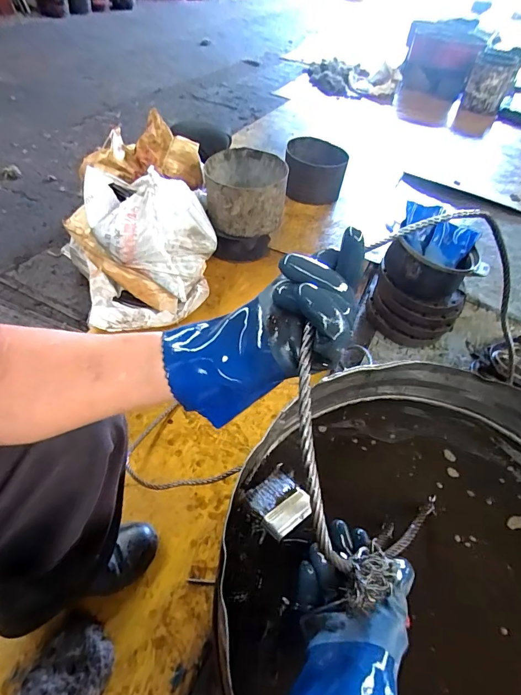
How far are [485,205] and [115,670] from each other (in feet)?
6.86

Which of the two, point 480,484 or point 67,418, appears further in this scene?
point 480,484

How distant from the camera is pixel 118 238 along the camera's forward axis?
1121 millimetres

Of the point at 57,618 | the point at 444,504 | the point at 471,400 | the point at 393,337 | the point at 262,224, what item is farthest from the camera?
the point at 262,224

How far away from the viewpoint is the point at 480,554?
510 millimetres

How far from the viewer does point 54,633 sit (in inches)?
27.02

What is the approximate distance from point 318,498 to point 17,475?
27.6cm

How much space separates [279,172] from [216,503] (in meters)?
1.11

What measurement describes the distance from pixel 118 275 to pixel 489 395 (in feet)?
3.29

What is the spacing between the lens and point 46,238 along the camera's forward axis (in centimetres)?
138.2

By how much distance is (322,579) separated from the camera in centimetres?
41.6

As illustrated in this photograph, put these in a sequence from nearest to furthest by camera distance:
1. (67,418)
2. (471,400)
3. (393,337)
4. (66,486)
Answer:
(67,418), (66,486), (471,400), (393,337)

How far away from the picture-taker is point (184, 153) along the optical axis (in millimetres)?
1320

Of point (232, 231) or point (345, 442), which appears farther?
point (232, 231)

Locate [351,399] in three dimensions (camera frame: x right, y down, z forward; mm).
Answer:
(152, 87, 657)

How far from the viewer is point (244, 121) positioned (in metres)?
2.22

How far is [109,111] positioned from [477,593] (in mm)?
2352

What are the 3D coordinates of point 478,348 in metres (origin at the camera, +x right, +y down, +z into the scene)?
(0.667, 0.004, 1.200)

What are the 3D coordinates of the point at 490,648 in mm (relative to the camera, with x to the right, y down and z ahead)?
(258, 337, 439)

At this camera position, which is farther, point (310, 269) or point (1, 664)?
point (1, 664)

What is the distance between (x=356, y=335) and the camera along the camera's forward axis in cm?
127.7

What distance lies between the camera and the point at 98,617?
2.329ft

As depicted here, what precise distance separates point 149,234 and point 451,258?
2.827 ft
